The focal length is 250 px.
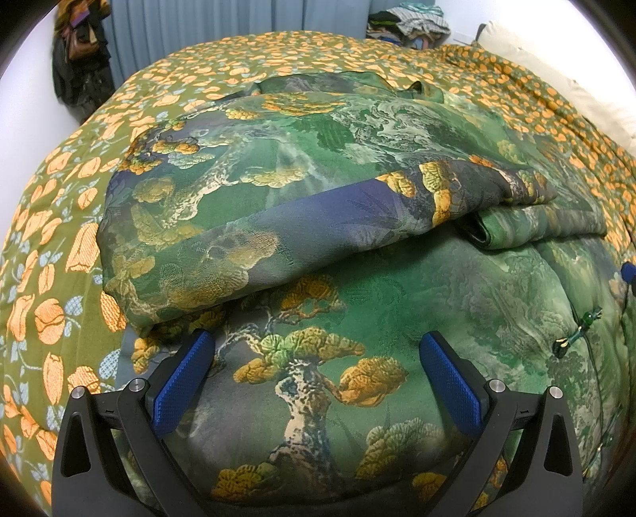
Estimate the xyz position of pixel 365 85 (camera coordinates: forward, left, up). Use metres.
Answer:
(0.233, -0.060, 0.214)

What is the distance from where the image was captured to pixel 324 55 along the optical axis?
0.512 meters

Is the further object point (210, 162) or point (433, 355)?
point (210, 162)

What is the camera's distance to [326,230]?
0.094 m

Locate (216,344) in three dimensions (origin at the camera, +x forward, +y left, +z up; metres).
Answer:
(0.100, 0.045, -0.036)

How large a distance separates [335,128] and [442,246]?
0.301 feet

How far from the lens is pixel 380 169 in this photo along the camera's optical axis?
0.343ft

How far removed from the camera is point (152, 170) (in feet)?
0.374

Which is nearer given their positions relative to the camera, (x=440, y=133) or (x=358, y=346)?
(x=358, y=346)

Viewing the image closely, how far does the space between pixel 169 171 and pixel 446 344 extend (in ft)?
0.527

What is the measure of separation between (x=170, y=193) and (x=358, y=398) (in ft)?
0.417

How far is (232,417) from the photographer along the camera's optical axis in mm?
81

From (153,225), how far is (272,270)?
0.062 meters

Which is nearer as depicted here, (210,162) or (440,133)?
(210,162)

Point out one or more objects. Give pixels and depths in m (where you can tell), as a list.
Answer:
- pillow [574,89]
- large green garment [318,191]: 0.099 m

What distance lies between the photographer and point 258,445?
7.5cm

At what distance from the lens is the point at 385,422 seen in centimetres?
8.2

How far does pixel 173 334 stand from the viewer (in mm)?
102
